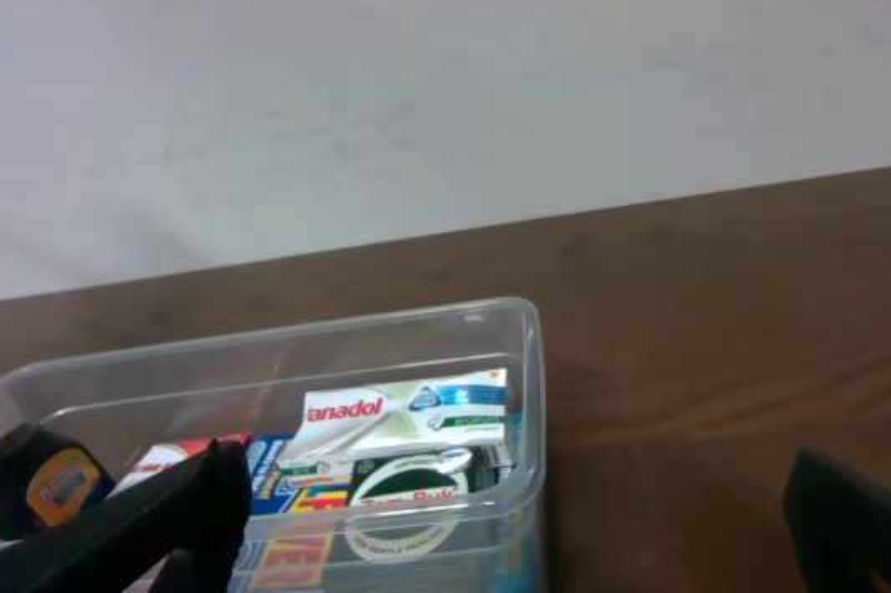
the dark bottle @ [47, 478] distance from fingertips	14 inches
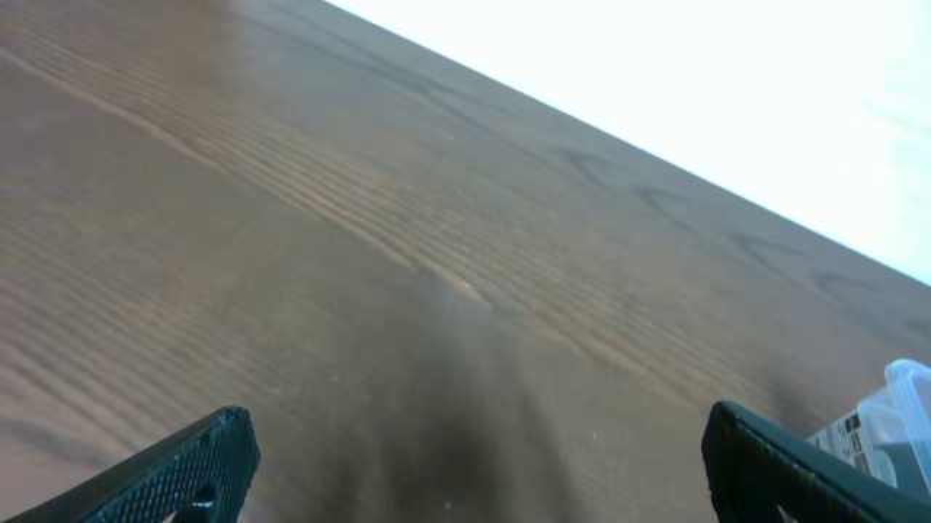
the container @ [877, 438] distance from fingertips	11 inches
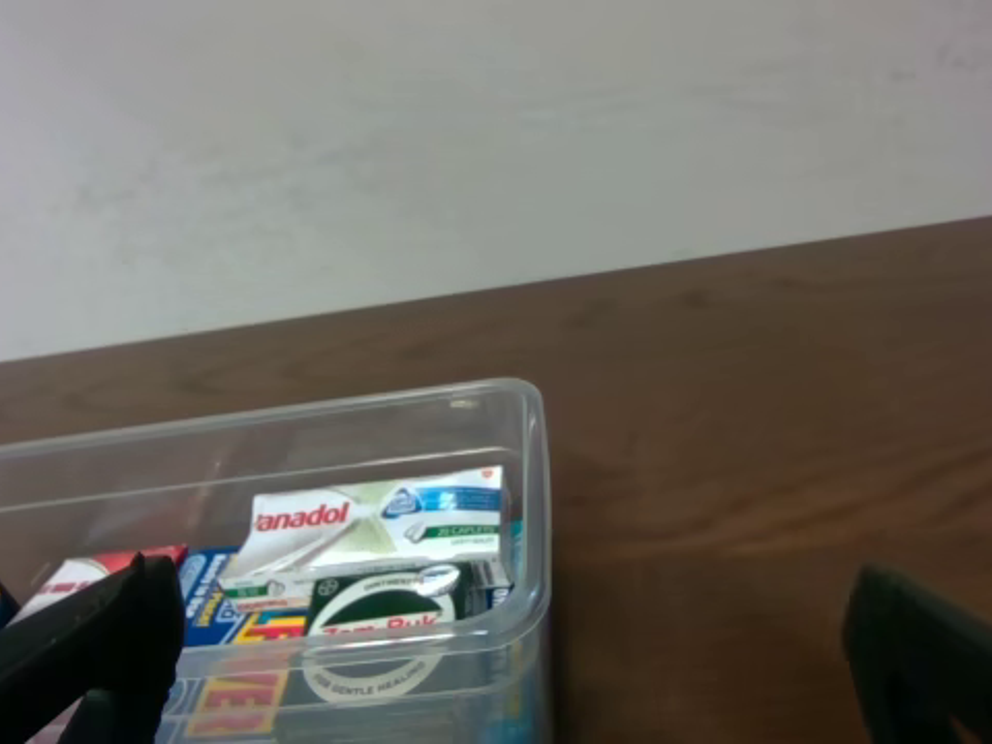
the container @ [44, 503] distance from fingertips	13 inches
